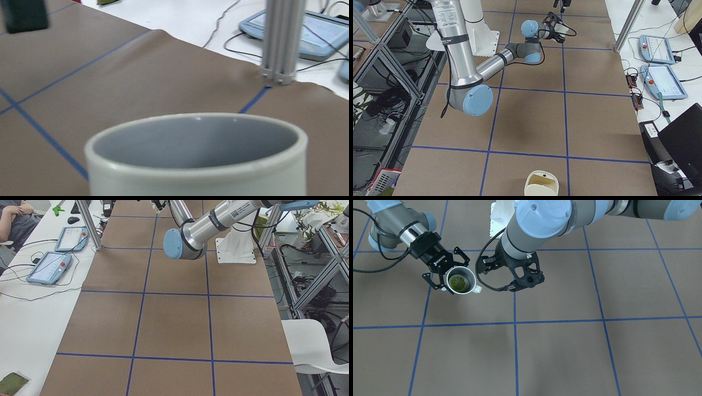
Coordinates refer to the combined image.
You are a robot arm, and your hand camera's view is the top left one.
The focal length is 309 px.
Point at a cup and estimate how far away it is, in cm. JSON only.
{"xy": [198, 195], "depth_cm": 11.1}
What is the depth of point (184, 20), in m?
1.141
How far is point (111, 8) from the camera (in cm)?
131.5
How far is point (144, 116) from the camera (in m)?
0.588
